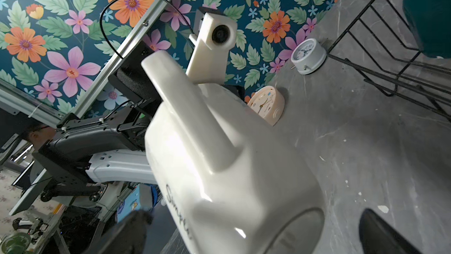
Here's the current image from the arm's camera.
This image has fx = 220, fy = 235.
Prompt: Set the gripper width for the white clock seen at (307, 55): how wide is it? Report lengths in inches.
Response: Something like 3.1 inches.

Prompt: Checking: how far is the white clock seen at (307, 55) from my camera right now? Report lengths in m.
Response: 0.545 metres.

